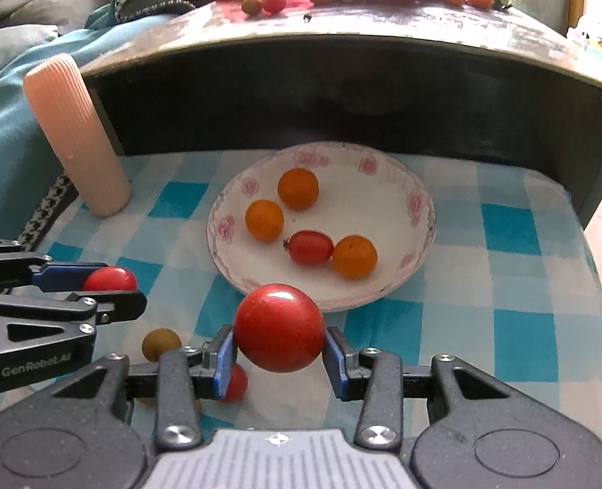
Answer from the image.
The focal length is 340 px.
(1) Tell me the distance from the viewpoint to the spot at (269, 162).
Solution: Close to 315 millimetres.
(2) What is the depth separation between the spot at (235, 416) and the spot at (104, 98), the farther of the two?
Solution: 148 millimetres farther.
(3) Has the spot at (435, 304) got more than 100 millimetres of space between it and the camera?
Solution: Yes.
